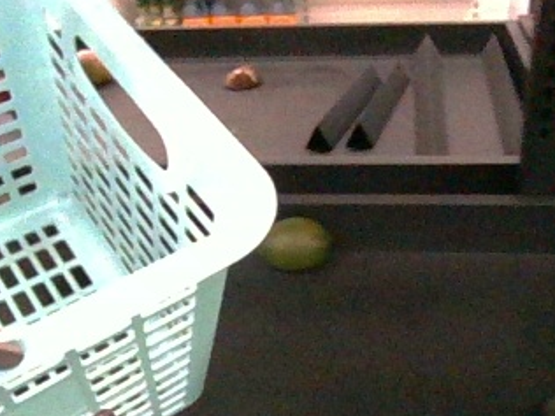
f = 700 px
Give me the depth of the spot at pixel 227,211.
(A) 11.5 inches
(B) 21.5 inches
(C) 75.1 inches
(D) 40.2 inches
A
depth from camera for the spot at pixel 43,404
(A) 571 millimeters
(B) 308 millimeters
B
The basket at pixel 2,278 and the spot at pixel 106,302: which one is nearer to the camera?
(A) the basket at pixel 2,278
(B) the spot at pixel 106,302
B
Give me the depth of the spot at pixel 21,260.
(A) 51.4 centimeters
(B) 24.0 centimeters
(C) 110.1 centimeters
A
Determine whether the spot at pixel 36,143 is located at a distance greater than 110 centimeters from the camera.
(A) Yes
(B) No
B
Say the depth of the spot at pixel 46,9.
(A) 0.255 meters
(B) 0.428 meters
B
